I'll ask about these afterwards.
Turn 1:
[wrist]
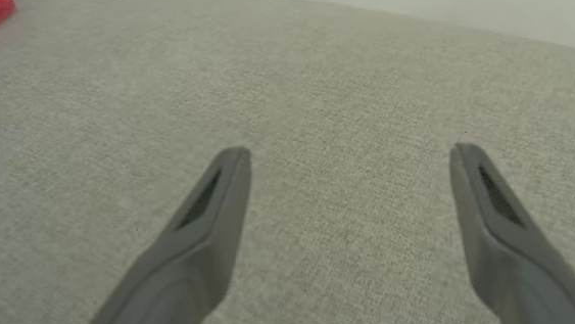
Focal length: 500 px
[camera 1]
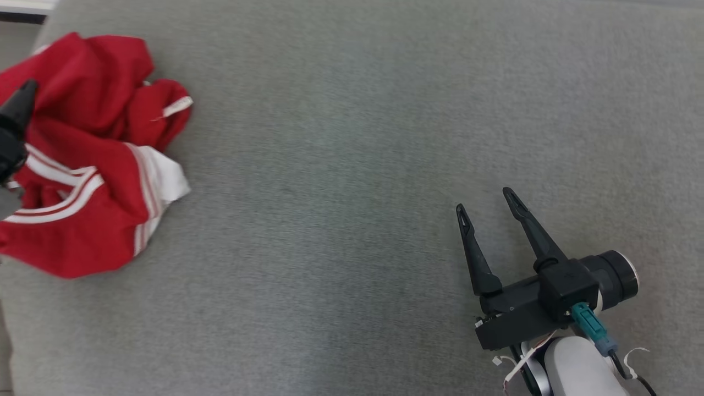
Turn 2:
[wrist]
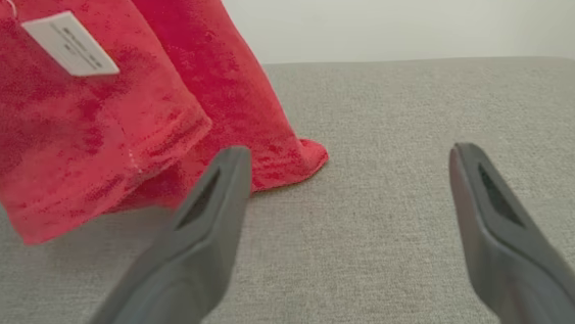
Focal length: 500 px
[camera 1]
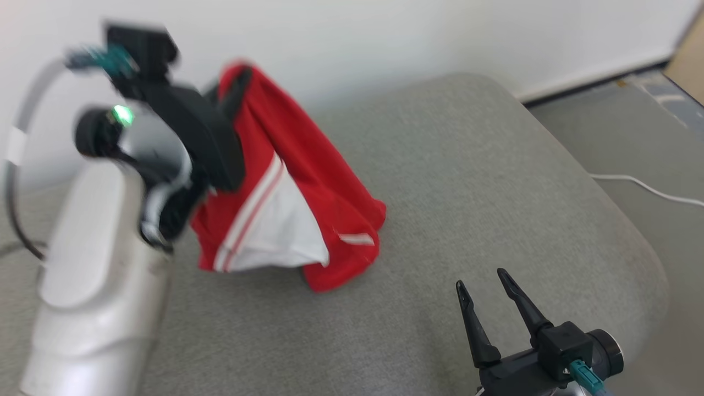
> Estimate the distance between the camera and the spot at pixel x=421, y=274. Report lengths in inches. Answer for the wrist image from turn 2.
Its depth is about 10.3 in.
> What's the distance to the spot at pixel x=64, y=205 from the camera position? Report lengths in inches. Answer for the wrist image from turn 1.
8.1 in, roughly.
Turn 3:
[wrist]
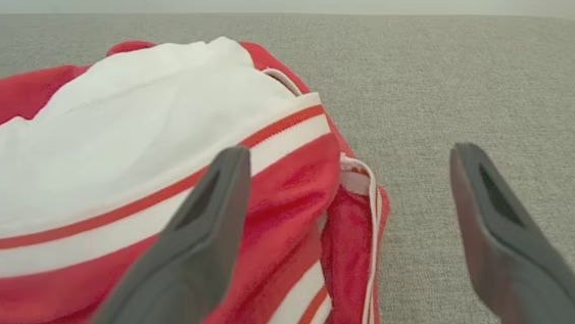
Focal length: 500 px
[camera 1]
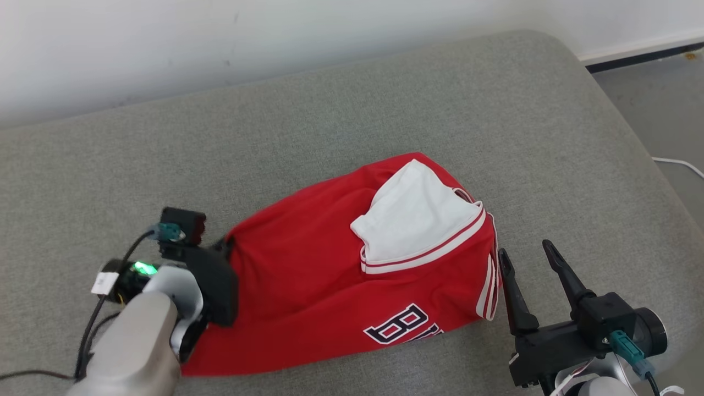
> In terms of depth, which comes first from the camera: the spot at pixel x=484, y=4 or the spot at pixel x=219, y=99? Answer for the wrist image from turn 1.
It's the spot at pixel x=219, y=99.
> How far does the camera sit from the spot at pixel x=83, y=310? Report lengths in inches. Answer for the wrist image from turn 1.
The spot at pixel x=83, y=310 sits about 6.6 in away.
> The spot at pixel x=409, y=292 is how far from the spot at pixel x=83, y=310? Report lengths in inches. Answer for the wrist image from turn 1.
Roughly 4.0 in in a straight line.
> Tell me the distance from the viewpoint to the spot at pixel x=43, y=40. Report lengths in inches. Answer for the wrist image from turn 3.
About 16.2 in from the camera.
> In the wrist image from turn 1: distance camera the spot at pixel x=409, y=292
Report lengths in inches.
Close to 6.1 in.
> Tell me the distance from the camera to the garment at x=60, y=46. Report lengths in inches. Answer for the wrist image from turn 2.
Its depth is about 8.0 in.
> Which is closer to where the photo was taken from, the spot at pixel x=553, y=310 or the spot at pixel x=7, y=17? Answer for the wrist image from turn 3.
I'd say the spot at pixel x=553, y=310.
